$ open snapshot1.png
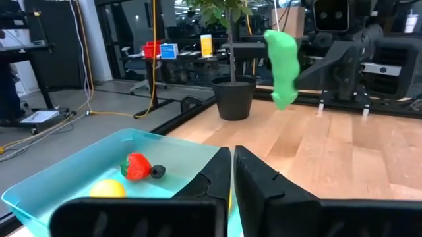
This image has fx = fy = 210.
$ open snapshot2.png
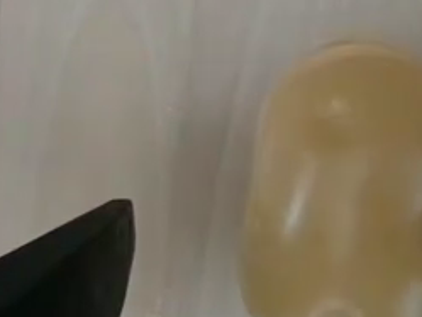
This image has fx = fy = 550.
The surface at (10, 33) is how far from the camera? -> The camera is 0.12 meters from the surface at (10, 33).
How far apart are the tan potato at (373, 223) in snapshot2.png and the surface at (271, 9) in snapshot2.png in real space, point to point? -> approx 0.05 meters
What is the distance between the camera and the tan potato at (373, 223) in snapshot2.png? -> It's roughly 0.09 meters from the lens.
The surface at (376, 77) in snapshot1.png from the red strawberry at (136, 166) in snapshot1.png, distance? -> Straight line: 0.34 meters.
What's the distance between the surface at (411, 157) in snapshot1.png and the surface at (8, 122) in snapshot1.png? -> Straight line: 3.80 meters.
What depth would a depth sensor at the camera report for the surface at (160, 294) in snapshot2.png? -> About 0.12 meters from the camera.
